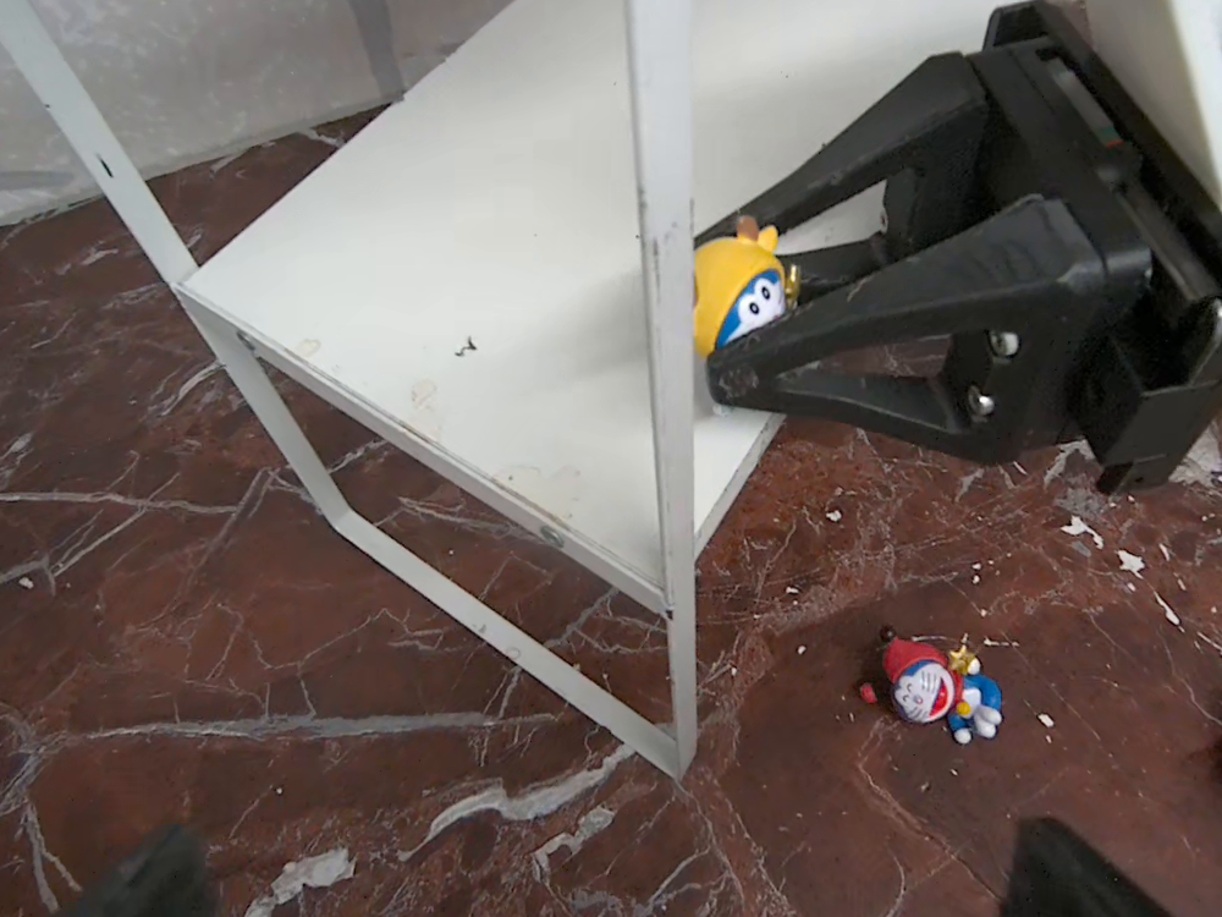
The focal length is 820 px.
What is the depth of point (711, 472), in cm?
22.1
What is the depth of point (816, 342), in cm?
18.2
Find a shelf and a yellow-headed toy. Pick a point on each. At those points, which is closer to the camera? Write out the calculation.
Shelf: pixel (655, 49), depth: about 9.3 cm
Yellow-headed toy: pixel (736, 295), depth: about 19.4 cm
Comparison: 9.3 < 19.4
Closer: shelf
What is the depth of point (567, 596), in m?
0.382
